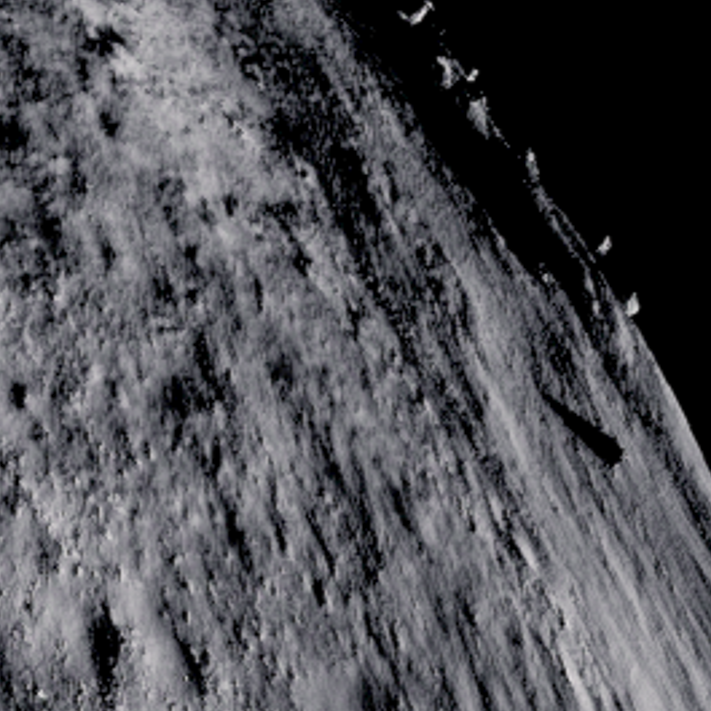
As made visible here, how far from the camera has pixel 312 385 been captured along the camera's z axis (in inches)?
613

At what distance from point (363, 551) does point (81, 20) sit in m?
11.6

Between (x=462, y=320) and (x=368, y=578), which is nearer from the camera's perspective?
(x=368, y=578)

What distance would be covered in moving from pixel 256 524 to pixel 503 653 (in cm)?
702

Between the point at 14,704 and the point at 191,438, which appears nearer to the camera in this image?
the point at 14,704

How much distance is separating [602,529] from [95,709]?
29895 mm

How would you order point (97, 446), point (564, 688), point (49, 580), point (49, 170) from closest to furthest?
point (49, 580) < point (97, 446) < point (49, 170) < point (564, 688)

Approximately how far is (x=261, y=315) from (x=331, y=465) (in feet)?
10.3

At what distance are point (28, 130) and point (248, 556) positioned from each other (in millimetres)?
6406

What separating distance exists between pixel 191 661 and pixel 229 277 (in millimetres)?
8456

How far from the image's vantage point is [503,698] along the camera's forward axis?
1427 centimetres

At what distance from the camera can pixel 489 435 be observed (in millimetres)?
27007

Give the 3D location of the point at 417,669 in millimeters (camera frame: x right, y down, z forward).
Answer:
(839, 3988, 12057)

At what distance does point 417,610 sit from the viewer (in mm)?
13427

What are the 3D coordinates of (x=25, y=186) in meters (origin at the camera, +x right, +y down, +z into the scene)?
(-4.02, -2.12, 10.48)

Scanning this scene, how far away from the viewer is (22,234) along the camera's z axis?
9.71 m

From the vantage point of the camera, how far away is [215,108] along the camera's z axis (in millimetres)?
21881

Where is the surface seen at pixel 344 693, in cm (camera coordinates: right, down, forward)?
(-9, 349, 988)

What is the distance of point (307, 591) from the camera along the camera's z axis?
1057cm

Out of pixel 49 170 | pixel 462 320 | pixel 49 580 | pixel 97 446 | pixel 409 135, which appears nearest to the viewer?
pixel 49 580

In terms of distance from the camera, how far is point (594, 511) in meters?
34.6

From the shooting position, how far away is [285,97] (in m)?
29.8

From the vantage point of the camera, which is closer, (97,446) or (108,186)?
(97,446)
